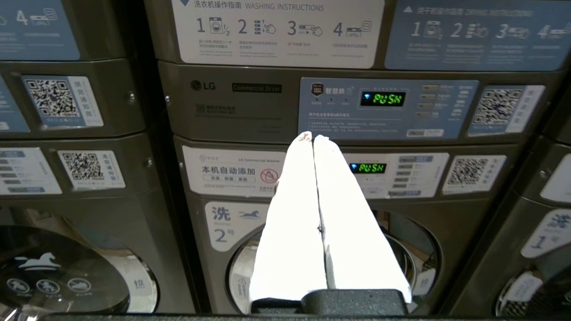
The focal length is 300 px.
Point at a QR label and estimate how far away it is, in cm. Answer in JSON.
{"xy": [92, 166], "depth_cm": 54.5}
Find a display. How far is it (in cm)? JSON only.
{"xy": [373, 98], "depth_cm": 47.1}
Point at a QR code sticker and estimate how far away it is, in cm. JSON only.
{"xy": [500, 99], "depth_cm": 48.5}
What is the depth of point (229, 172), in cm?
55.2
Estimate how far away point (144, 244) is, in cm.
67.9
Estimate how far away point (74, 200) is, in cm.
58.7
